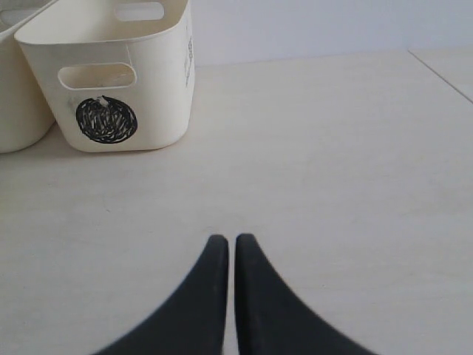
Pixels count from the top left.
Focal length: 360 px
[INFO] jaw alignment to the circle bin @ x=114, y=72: left 158 mm, then up 13 mm
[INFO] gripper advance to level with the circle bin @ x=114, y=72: 403 mm
